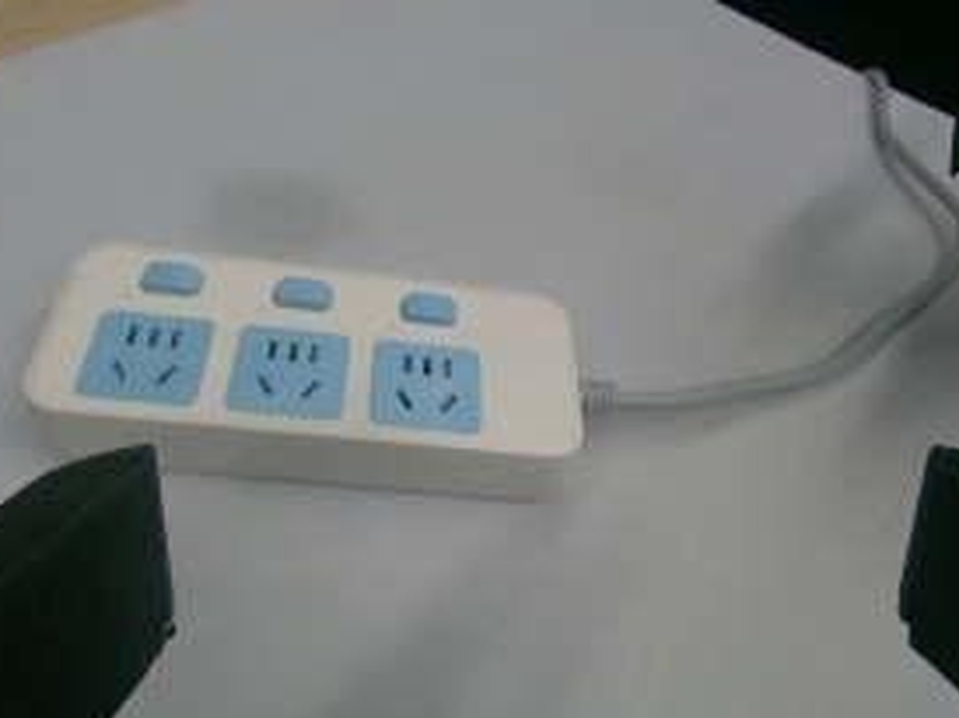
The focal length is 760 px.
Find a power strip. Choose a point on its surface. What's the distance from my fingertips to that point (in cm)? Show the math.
Where the fingertips would meet: at (530, 471), depth ≈ 11.4 cm
Power strip: at (292, 373), depth ≈ 23.4 cm
Forward = object depth - fingertip depth = 23.4 - 11.4 = 12.0 cm
Right of the fingertips ≈ -6.3 cm
Down from the fingertips ≈ -2.2 cm
Straight-line distance = √(forward² + right² + down²) = √(12.0² + (-6.3)² + (-2.2)²) = 13.7 cm
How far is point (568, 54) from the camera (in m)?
0.439
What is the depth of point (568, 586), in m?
0.240
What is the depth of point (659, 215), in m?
0.364
